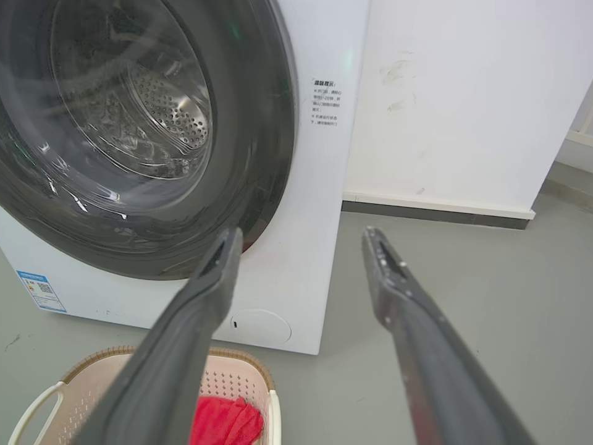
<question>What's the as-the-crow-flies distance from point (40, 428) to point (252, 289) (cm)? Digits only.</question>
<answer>42.6</answer>
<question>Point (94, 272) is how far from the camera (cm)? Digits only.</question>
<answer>55.1</answer>
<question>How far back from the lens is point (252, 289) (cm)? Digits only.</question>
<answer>51.2</answer>
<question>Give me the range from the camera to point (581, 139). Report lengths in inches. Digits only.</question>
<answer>44.2</answer>
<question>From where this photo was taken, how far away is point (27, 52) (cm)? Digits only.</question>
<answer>37.7</answer>
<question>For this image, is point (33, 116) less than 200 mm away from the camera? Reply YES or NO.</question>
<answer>NO</answer>
